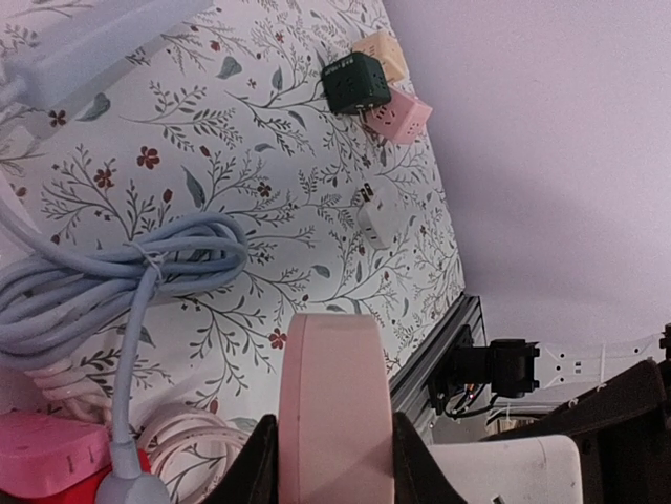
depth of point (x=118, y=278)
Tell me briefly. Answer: 155 mm or so.
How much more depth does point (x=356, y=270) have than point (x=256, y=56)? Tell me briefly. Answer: 75 mm farther.
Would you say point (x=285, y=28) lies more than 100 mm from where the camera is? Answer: yes
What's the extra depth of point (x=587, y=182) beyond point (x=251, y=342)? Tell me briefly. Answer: 281 mm more distance.
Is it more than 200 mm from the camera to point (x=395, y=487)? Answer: no
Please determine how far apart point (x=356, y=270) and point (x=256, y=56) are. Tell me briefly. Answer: Estimated: 243 mm.
